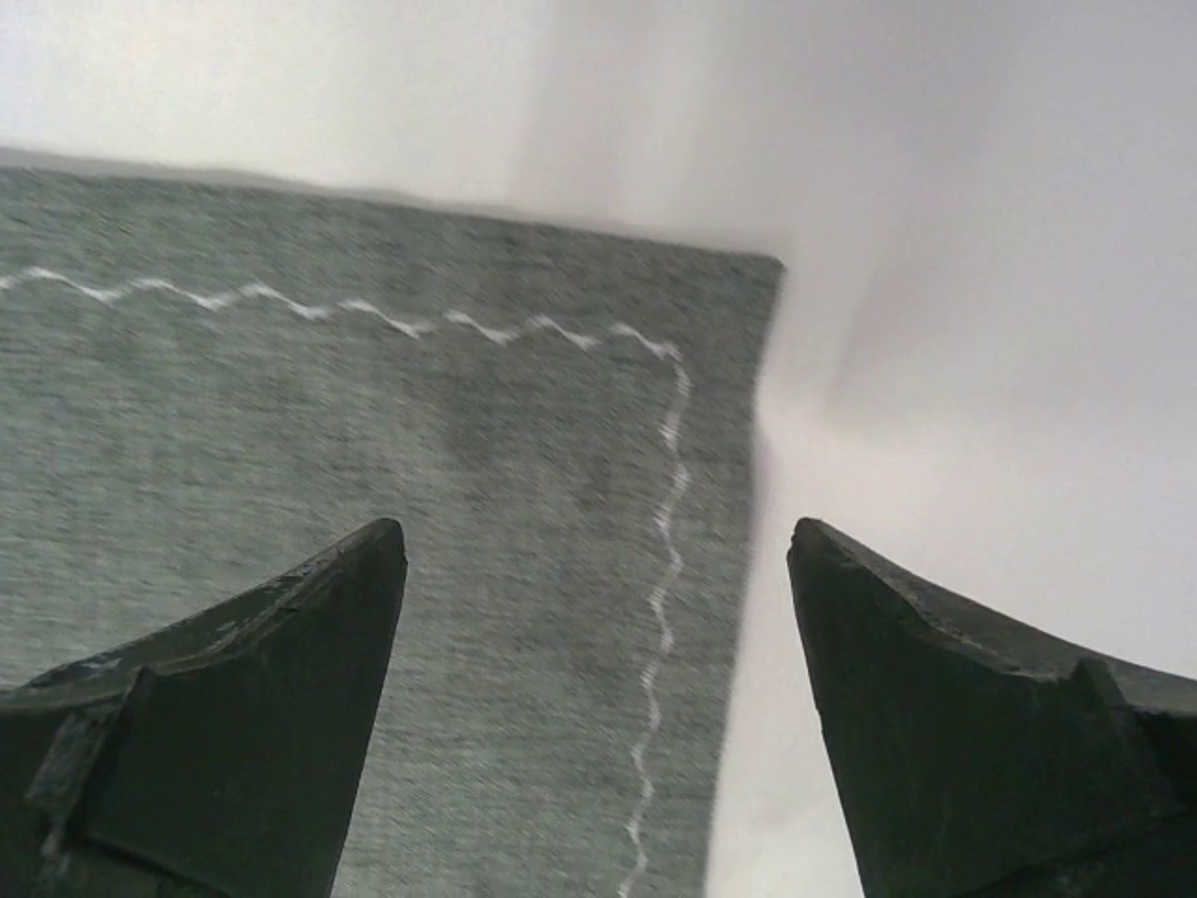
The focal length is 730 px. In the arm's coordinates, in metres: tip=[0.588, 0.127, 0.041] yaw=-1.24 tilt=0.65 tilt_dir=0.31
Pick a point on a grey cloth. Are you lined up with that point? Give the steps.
Grey cloth: at (247, 375)
Going straight down, the gripper lands at: (593, 491)
Offset right in the picture ≈ -0.079 m
Offset up in the picture ≈ 0.027 m
Picture right, in the arm's axes = (cos(yaw), sin(yaw)) = (cos(-1.24), sin(-1.24)) = (0.325, -0.946)
Picture up, in the arm's axes = (-sin(yaw), cos(yaw)) = (0.946, 0.325)
Move = offset right · picture right + offset up · picture up = -0.079 · (0.325, -0.946) + 0.027 · (0.946, 0.325) = (0.000, 0.084) m
Target = tip + move = (0.588, 0.127) + (0.000, 0.084) = (0.588, 0.211) m
Length of the move = √(0.000² + 0.084²) = 0.084 m
Lined up (within 0.02 m)? 0.084 ≥ 0.02, so no
